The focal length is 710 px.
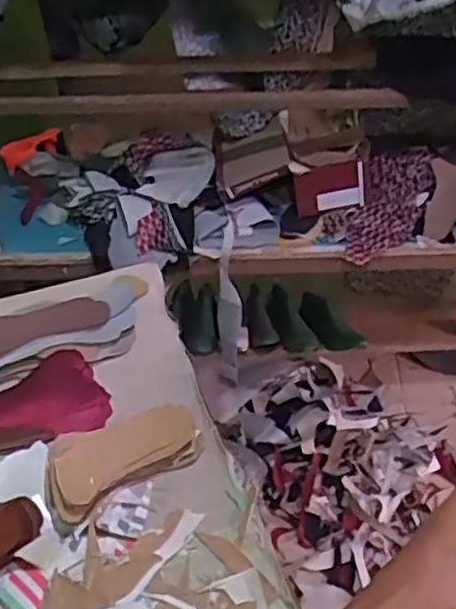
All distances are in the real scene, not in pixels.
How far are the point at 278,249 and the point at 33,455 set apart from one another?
27.59 inches

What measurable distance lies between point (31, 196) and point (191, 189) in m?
0.34

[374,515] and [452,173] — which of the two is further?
[374,515]

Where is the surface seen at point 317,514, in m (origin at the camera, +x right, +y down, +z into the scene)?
(0.209, 0.492, 1.633)

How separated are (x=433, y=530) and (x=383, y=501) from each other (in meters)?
1.28

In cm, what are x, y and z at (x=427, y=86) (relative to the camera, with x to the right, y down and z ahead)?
(39.1, -42.5, 139.4)

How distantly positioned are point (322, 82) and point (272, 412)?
852 millimetres

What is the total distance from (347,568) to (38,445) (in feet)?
3.16

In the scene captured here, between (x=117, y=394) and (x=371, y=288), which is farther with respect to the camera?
(x=371, y=288)

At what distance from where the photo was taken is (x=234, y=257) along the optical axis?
1350 millimetres

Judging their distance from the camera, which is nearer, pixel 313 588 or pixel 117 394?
pixel 117 394

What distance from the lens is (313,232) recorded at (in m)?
1.37

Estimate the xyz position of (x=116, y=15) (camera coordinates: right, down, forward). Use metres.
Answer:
(-0.198, -0.512, 1.280)

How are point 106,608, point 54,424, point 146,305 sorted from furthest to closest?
point 146,305 → point 54,424 → point 106,608

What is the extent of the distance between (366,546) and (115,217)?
905 mm

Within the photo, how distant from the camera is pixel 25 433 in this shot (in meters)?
0.83

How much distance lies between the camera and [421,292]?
72.82 inches

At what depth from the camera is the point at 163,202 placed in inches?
52.72

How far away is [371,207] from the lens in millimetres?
1373

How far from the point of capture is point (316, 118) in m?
1.48

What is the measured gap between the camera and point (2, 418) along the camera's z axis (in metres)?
0.88

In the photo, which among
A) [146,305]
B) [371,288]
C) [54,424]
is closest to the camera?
[54,424]

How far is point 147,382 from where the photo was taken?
3.096 feet
